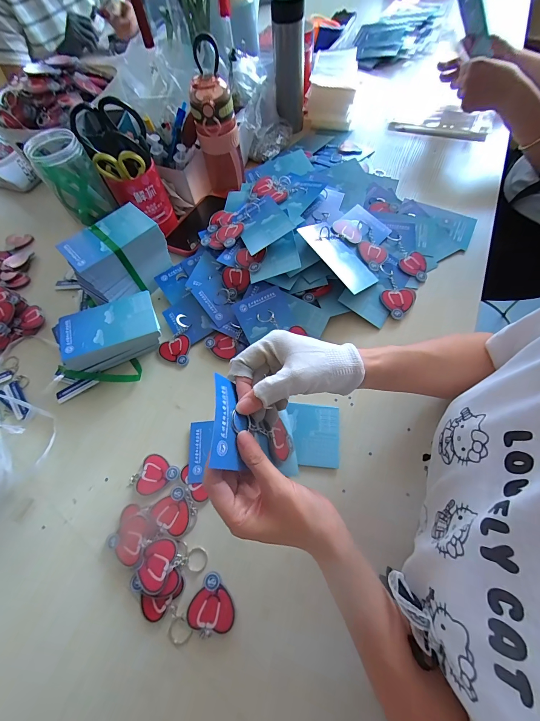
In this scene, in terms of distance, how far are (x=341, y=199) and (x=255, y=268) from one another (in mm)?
239

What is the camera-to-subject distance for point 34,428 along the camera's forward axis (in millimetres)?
434

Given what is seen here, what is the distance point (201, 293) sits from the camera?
48.6cm

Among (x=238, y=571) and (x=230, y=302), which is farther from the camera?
(x=230, y=302)

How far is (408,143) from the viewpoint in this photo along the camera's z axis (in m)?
0.716

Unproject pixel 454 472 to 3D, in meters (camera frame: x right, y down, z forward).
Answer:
(0.165, 0.100, 0.269)

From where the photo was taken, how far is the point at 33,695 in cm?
36.5

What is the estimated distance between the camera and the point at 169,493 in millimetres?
381

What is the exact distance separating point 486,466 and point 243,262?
40.2 centimetres

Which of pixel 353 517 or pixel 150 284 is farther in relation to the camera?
pixel 150 284

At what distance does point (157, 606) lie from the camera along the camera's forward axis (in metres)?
0.328

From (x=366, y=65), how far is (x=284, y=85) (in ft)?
1.580

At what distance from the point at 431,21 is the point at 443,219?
103.9cm

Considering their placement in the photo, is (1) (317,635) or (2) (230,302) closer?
(1) (317,635)

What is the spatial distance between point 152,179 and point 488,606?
0.675 metres

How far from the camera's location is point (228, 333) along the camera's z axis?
47.3 cm

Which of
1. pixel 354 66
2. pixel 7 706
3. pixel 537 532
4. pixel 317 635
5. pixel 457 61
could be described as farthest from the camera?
pixel 354 66

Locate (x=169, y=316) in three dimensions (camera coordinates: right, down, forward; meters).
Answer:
(-0.166, -0.072, 0.496)

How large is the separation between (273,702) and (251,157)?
2.960 feet

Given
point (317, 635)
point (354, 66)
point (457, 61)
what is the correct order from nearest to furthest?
1. point (317, 635)
2. point (457, 61)
3. point (354, 66)

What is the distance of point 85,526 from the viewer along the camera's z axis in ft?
1.230

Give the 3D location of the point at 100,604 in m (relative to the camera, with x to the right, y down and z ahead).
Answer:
(-0.188, 0.269, 0.333)

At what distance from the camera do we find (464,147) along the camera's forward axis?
0.697 metres
